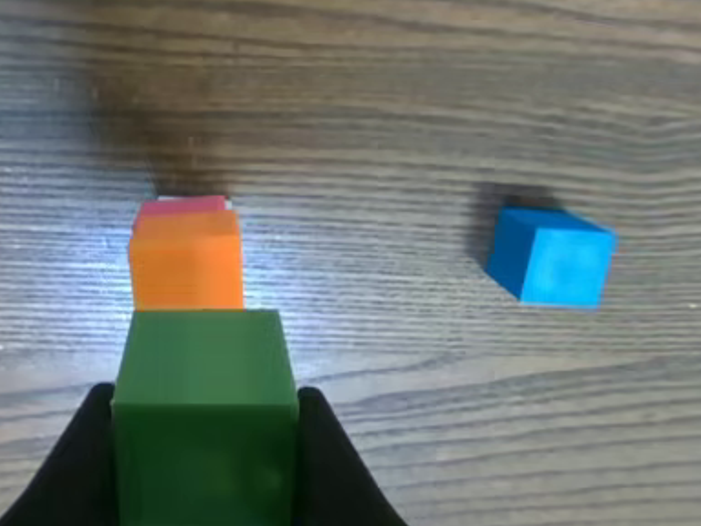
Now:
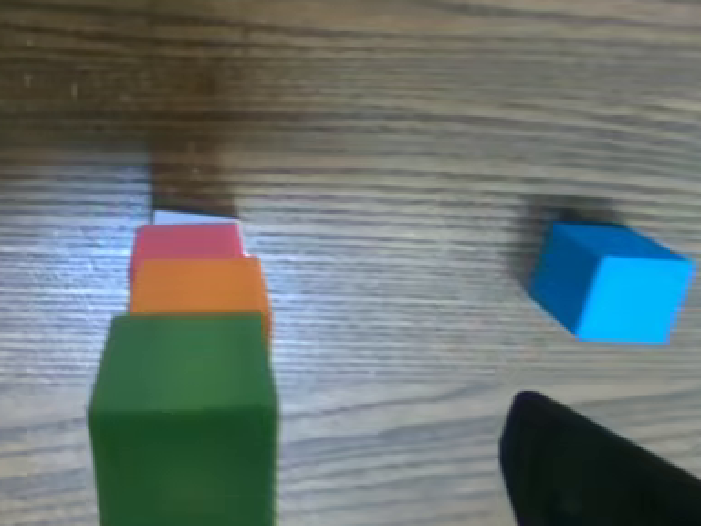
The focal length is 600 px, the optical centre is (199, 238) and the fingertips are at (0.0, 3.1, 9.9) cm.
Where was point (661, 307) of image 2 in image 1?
[589, 274]
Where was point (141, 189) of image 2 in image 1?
[149, 176]
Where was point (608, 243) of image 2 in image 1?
[545, 222]
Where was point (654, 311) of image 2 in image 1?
[584, 277]
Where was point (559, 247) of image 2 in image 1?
[507, 228]
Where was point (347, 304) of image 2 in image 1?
[327, 279]
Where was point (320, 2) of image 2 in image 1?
[296, 21]
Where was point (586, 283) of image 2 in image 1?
[527, 255]
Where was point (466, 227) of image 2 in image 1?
[427, 211]
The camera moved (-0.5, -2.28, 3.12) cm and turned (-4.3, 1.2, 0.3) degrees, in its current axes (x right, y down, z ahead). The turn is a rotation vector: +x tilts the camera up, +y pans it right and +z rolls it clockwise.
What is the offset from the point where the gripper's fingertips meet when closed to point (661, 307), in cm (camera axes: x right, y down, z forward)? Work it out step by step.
In image 1: (589, 274)
Lens distortion: small
With the camera's turn undone = (589, 274) rotated by (4.3, -1.2, -0.3) degrees = (571, 227)
Disparity in x = 571 - 661 = -90 px
Pixels from centre = 571 - 199 = 372 px
Depth = (focal length * move right - pixels from centre * move ahead) / disparity = (600 * (-0.5) - 372 * 3.12) / (-90) = (-300 - 1160.64) / (-90) = -1460.64 / (-90) = 16.2 cm
Right of the camera = (x - centre x) * depth / focal length = (661 - 199) * 16.2 / 600 = 12.5 cm
Down from the camera = (y - centre y) * depth / focal length = (307 - 238) * 16.2 / 600 = 1.9 cm
Offset = (right, down, depth) - fingertips = (12.5, 1.9, 16.2) - (0.0, 3.1, 9.9) = (12.5, -1.2, 6.3) cm
Between the fingers? no
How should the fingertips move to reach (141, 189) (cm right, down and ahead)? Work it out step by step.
In image 1: (149, 176)
Lens distortion: small
With the camera's turn undone = (149, 176) rotated by (4.3, -1.2, -0.3) degrees = (135, 130)
Disparity in y = 130 - 189 = -59 px
Pixels from centre = 130 - 238 = -108 px
Depth = (focal length * move down - pixels from centre * move ahead) / disparity = (600 * (-2.28) - (-108) * 3.12) / (-59) = (-1368 - (-336.96)) / (-59) = -1031.04 / (-59) = 17.5 cm
Right of the camera = (x - centre x) * depth / focal length = (141 - 199) * 17.5 / 600 = -1.7 cm
Down from the camera = (y - centre y) * depth / focal length = (189 - 238) * 17.5 / 600 = -1.4 cm
Offset = (right, down, depth) - fingertips = (-1.7, -1.4, 17.5) - (0.0, 3.1, 9.9) = (-1.7, -4.5, 7.6) cm
Between the fingers? no
